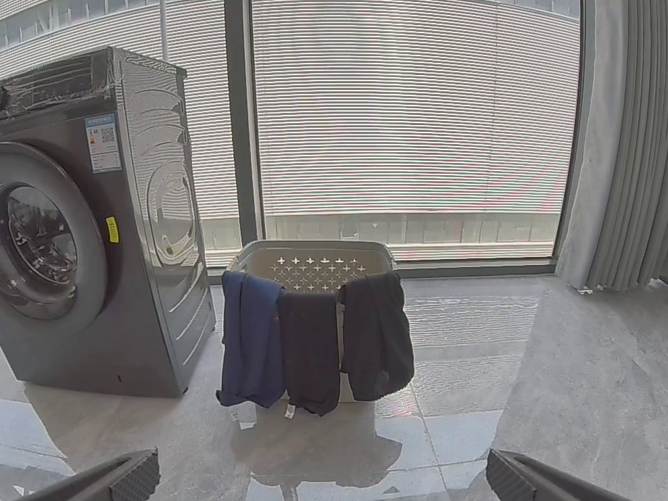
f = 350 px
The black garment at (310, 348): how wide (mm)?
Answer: 121 mm
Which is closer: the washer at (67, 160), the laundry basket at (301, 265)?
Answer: the washer
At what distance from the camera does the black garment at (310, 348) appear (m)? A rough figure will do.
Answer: 0.74 m
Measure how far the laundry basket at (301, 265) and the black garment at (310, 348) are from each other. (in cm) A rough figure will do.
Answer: 29 cm
